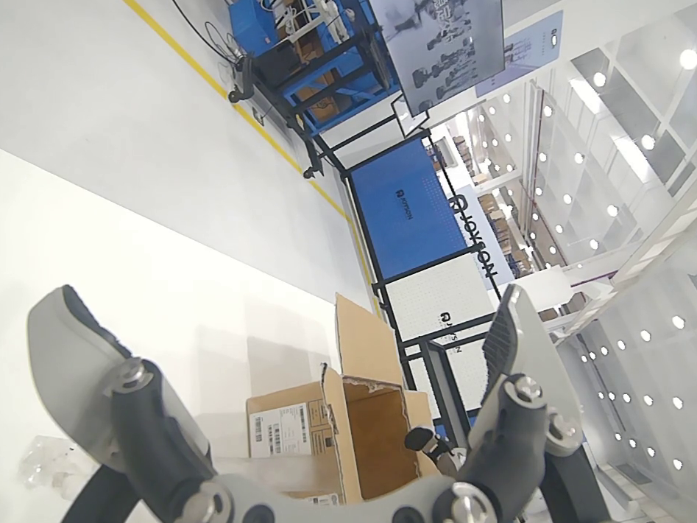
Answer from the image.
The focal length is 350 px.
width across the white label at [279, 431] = 2.3 in.
